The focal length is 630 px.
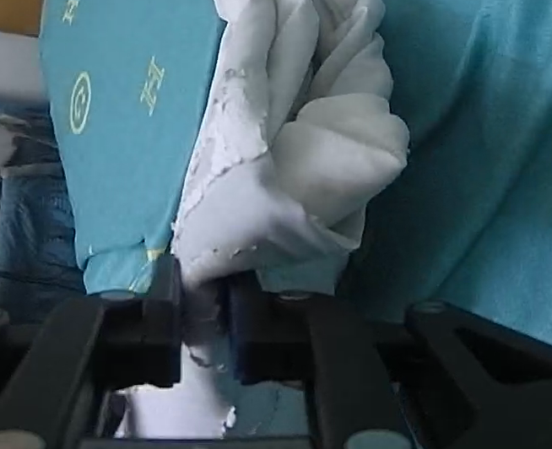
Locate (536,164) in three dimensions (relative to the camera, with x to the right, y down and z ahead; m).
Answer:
(0.090, -0.018, 0.202)

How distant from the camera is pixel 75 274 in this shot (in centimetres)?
115.4

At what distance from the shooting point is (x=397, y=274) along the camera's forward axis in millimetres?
253

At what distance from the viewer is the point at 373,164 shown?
0.499ft

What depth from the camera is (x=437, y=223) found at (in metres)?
0.236

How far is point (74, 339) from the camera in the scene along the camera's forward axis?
83 millimetres

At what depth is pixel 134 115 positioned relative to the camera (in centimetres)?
53.6

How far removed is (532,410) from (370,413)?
1.9cm

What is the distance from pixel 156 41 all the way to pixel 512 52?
36.3 centimetres

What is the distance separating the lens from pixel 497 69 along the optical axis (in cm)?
21.6

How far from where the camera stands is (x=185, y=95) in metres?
0.442

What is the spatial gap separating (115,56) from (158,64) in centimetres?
12.7

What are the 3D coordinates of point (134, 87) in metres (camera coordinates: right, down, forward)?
(-0.126, -0.122, 0.543)

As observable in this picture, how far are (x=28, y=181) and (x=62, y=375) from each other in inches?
41.85

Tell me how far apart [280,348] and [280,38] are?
95mm

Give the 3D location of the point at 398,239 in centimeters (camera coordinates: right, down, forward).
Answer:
(5.0, 0.7, 25.4)

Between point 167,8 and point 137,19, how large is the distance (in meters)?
0.071

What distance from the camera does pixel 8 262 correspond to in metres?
1.072
